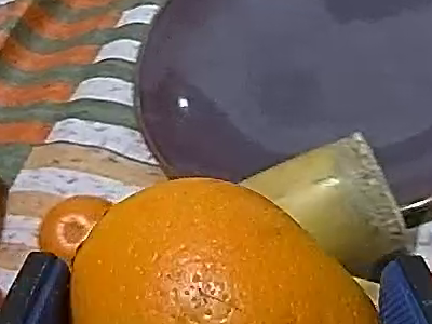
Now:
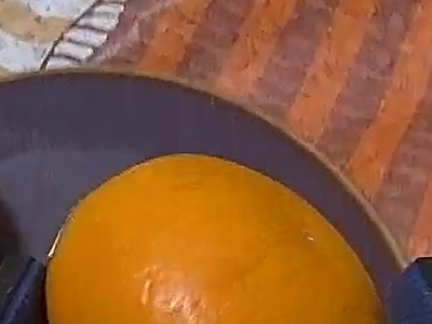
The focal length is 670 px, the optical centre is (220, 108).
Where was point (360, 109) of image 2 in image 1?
out of view
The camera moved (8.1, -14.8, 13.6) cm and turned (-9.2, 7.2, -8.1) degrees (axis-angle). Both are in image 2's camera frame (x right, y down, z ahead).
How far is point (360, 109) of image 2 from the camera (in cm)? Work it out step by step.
Same point in image 1: out of view, so can't triangulate
Depth by eye ≈ 19.6 cm
